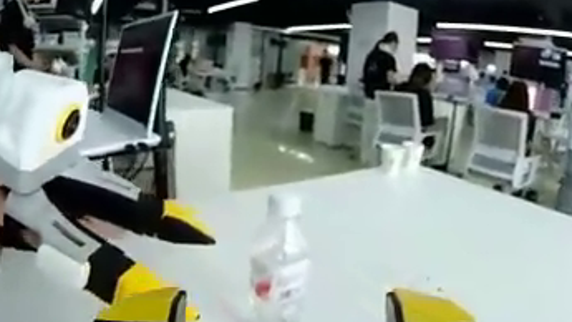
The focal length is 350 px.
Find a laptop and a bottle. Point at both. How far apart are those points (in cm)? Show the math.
Laptop: at (116, 130), depth ≈ 67.3 cm
Bottle: at (282, 254), depth ≈ 32.8 cm
Gap across the image ≈ 37.0 cm
Depth gap = 67.3 − 32.8 = 34.5 cm
Distance = √(gap across the image² + depth gap²) = √(37.0² + 34.5²) = 50.6 cm
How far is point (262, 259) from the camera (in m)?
0.334
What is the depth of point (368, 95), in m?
3.325
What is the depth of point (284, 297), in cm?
33.6
